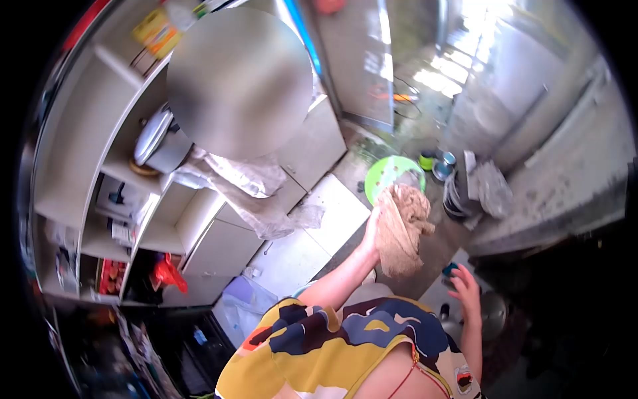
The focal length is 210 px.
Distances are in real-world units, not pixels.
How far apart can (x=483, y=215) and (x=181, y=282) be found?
2017mm

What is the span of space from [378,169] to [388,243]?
0.736m

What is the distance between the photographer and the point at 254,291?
61.31 inches

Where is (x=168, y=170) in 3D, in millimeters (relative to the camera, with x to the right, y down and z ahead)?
(-694, -163, 662)

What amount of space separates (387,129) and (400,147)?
0.624 ft

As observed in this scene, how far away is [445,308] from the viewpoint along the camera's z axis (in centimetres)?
105.1

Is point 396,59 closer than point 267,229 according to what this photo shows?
No

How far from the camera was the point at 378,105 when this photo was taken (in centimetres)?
138.0

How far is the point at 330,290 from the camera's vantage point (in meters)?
0.394

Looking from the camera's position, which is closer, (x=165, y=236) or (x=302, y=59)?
(x=302, y=59)

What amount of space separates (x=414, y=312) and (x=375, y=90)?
189.7 centimetres

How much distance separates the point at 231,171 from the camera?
807 mm

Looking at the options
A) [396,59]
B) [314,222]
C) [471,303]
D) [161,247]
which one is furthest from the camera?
[396,59]

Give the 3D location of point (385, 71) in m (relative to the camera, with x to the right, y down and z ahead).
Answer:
(0.334, -0.829, 1.007)

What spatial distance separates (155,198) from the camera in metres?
0.693

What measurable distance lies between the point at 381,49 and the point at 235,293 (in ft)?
6.959

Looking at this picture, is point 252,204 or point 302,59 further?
point 252,204

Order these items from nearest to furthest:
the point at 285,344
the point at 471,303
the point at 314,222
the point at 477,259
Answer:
the point at 285,344, the point at 471,303, the point at 477,259, the point at 314,222

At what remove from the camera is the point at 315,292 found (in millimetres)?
399

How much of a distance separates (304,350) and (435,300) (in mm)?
1239

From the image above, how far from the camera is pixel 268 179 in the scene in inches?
39.54

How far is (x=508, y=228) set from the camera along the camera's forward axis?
1.994ft

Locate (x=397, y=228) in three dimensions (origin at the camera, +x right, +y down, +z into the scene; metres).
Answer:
(0.127, 0.038, 0.374)
